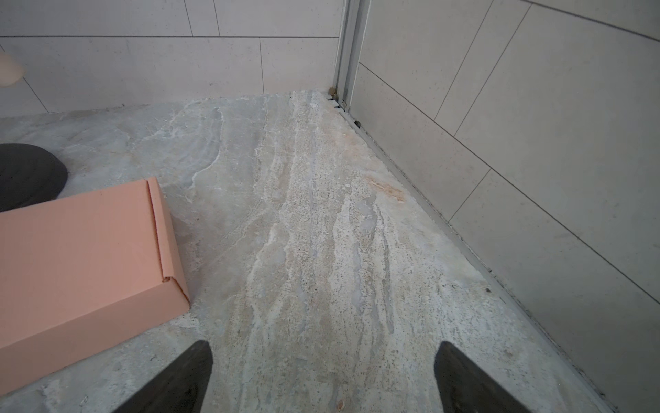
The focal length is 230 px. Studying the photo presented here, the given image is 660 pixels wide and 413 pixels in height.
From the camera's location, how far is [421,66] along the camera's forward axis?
0.318 m

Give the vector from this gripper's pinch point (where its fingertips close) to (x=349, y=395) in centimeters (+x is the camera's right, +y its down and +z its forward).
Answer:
(2.3, 6.1, 6.5)

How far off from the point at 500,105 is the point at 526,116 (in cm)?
2.8

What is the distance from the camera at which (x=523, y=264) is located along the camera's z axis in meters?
0.257

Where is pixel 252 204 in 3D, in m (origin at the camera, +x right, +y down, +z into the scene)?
(-0.071, -0.018, 0.254)

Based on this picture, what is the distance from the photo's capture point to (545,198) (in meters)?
0.227

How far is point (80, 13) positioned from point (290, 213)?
35.2 centimetres

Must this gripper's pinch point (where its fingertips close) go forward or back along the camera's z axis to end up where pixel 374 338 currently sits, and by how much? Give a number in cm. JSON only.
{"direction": "forward", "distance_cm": 8.9}

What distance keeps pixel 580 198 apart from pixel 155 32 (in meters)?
0.525

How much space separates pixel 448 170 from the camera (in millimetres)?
315

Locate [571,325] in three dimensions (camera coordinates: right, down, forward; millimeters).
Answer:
(253, 95, 230)

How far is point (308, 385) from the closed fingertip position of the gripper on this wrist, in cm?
8.6

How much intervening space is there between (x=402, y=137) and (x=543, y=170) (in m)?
0.192

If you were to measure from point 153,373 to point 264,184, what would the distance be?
18.7 cm

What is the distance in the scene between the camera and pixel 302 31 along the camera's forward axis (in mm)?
391

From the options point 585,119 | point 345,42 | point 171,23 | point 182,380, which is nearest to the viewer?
point 182,380

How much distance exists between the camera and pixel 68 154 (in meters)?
0.271

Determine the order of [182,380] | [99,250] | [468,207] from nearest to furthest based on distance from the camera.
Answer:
[182,380] → [99,250] → [468,207]

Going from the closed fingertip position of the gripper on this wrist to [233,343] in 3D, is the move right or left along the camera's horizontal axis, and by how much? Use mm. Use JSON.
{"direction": "left", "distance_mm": 61}

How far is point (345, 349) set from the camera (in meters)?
0.176

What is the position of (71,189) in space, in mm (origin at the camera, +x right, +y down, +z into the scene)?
(-255, -33, 240)

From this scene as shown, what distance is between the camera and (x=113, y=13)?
297 mm

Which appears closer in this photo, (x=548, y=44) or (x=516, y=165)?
(x=548, y=44)

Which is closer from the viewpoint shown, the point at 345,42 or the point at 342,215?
the point at 342,215

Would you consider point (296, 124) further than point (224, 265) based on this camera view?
Yes

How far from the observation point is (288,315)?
18.7cm

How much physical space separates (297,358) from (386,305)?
0.279 feet
